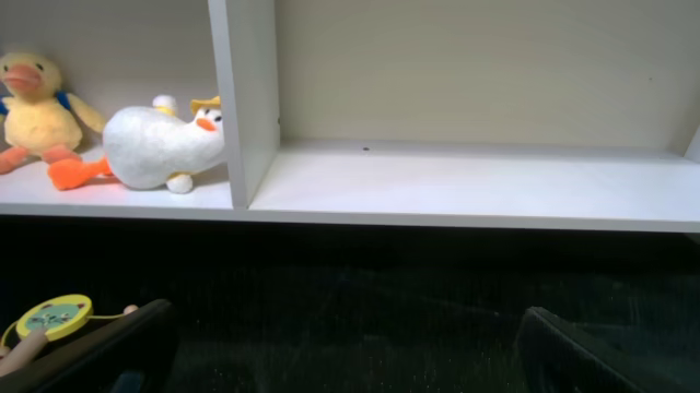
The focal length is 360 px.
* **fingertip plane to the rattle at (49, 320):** 0.131 m
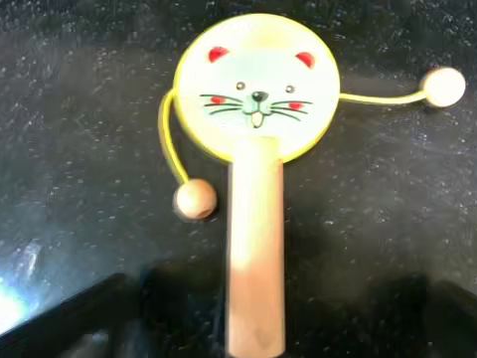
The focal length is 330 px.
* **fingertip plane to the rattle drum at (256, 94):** 0.018 m
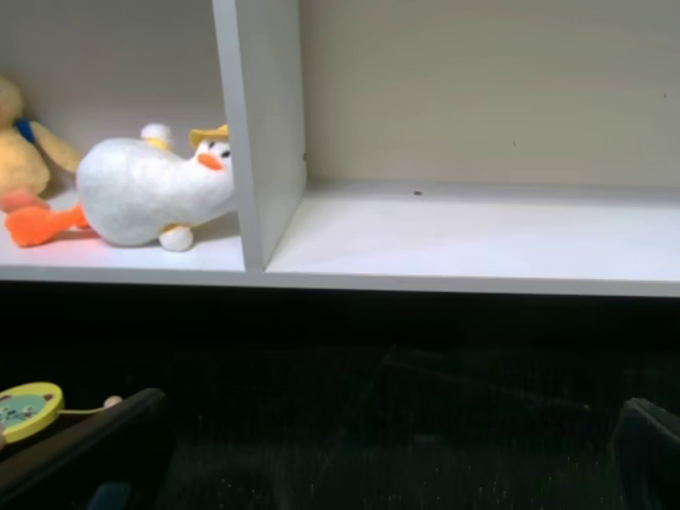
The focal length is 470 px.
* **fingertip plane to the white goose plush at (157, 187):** 0.227 m
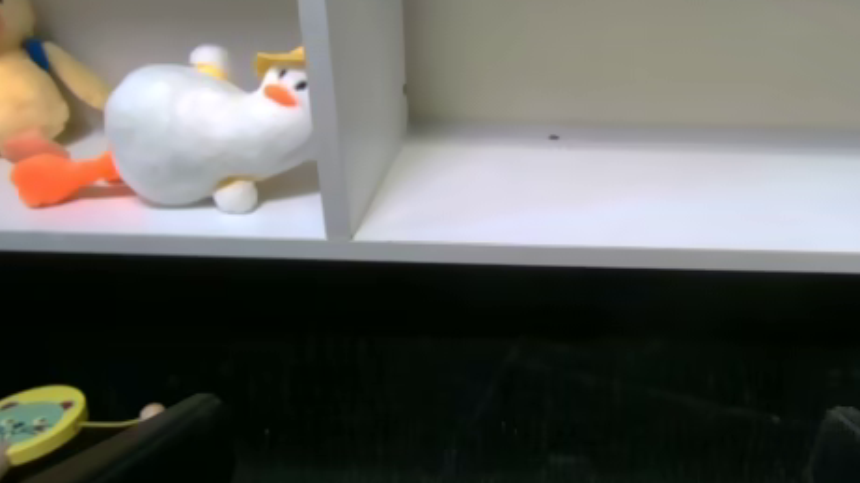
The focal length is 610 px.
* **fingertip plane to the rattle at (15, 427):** 0.133 m
